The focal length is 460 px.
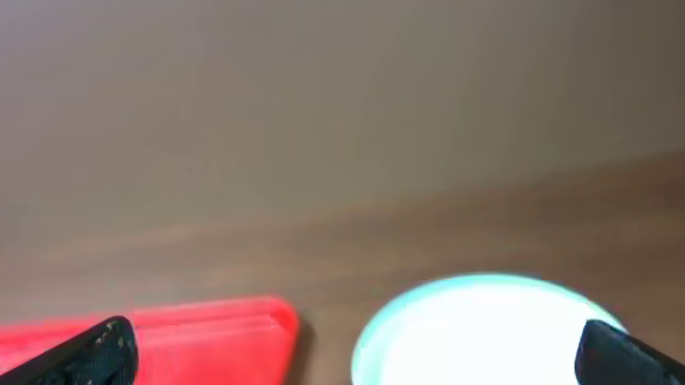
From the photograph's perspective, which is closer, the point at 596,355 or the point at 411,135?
the point at 596,355

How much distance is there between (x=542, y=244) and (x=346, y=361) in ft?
0.749

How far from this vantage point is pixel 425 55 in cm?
54.9

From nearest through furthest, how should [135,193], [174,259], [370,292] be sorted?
1. [370,292]
2. [174,259]
3. [135,193]

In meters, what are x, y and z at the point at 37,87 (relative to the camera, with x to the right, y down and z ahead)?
(-0.422, -0.146, 0.638)

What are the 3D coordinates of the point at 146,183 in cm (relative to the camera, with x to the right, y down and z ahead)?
(-28.8, -1.4, 68.4)

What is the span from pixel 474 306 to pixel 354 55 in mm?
334

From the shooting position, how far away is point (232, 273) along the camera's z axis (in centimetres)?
54.8

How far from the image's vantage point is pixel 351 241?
1.810 feet

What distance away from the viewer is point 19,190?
28.39 inches

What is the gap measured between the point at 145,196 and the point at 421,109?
426 millimetres

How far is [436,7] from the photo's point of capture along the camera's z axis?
1.715 ft

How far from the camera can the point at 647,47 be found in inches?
20.08

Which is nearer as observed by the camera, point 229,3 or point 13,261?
point 229,3

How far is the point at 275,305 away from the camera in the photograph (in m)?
0.443

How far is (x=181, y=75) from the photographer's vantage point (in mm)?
602

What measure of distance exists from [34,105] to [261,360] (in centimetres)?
51.7

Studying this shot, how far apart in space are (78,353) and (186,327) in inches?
16.42

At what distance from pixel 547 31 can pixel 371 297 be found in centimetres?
36.4

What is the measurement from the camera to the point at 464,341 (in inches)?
14.15

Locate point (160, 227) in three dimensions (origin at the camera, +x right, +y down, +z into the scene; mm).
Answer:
(-278, 52, 715)

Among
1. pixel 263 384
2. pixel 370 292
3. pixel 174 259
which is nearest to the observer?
pixel 263 384

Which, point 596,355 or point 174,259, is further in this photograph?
point 174,259
